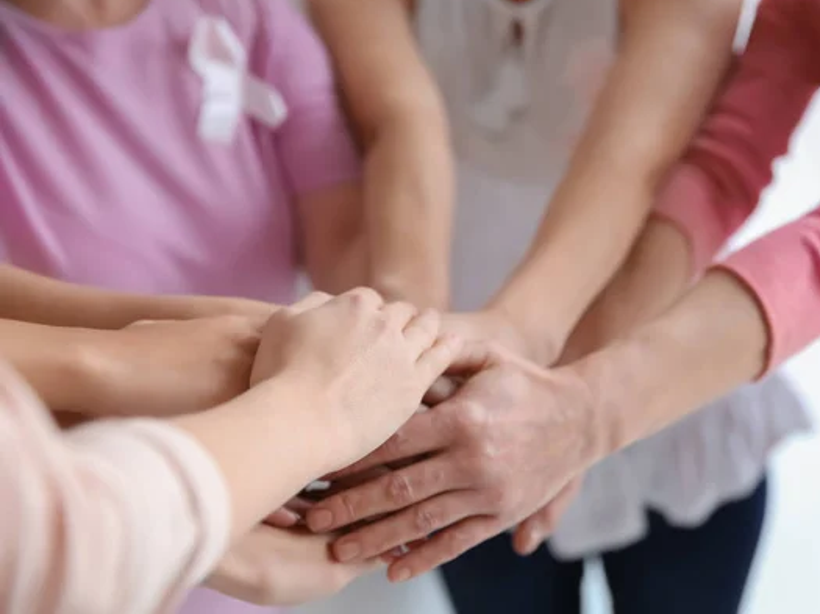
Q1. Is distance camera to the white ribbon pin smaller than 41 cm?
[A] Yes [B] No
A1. B

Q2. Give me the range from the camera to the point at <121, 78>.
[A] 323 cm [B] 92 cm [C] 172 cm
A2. B

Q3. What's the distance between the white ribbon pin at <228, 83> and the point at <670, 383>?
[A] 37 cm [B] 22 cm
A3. A

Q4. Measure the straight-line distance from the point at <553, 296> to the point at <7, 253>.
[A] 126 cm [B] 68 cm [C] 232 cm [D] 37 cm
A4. D

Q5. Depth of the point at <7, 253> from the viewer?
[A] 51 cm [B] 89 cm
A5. B

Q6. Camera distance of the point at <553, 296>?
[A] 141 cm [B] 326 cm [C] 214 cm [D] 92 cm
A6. D

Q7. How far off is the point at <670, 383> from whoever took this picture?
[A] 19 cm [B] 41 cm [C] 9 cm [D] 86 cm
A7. D

